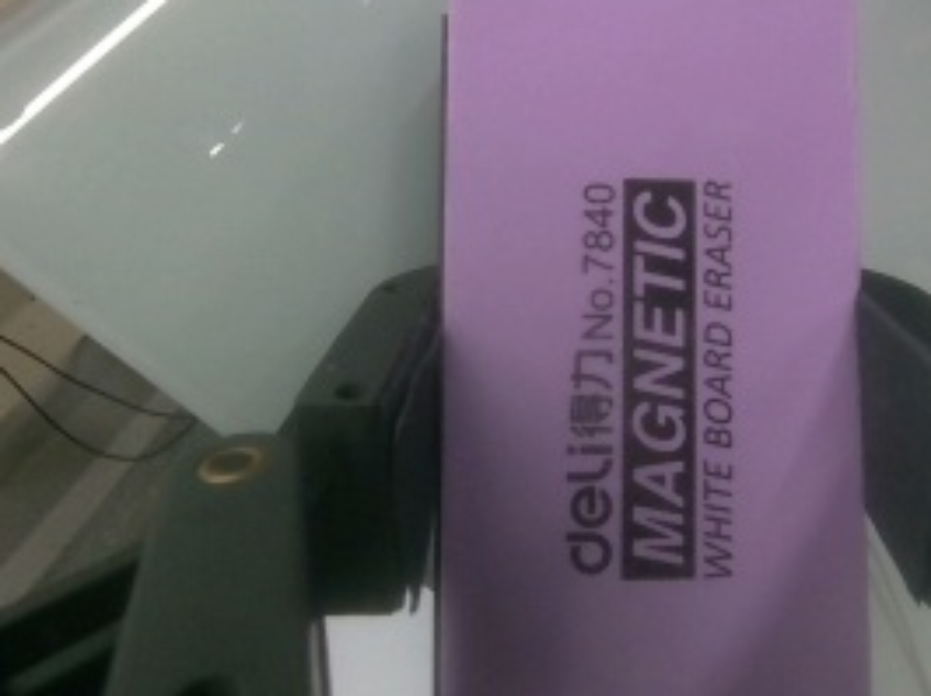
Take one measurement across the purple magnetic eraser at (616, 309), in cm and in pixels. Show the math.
True size ≈ 4.7 cm
Edge pixels: (446, 309), (852, 309)
Apparent size = 852 - 446 = 406 px
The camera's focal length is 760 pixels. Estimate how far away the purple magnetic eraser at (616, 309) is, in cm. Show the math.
Depth = focal length · true size / apparent size = 760 · 4.7 / 406 = 8.8 cm
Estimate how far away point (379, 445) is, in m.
0.069
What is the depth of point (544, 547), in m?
0.084
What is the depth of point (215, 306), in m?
0.098
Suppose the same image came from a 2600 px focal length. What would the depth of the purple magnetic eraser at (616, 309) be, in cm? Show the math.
Depth = focal length · true size / apparent size = 2600 · 4.7 / 406 = 30.1 cm
